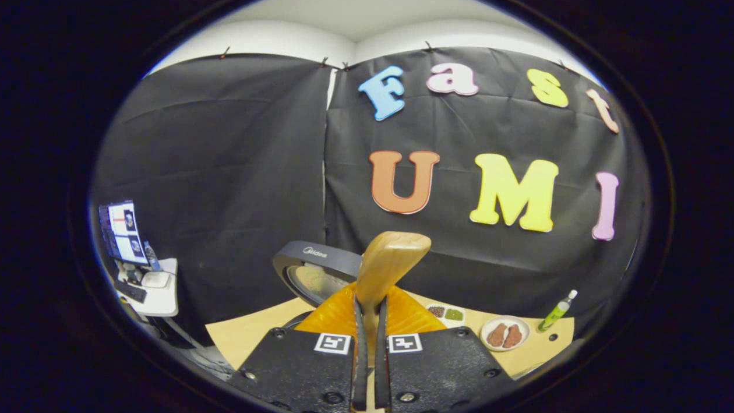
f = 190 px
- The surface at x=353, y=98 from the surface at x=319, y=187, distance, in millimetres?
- 592 mm
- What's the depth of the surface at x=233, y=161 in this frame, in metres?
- 0.829 m
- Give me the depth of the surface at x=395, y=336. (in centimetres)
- 6.2 cm
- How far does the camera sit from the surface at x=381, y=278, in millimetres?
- 98 mm
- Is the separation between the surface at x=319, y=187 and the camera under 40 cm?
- No
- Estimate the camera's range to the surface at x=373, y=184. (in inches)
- 34.0 in
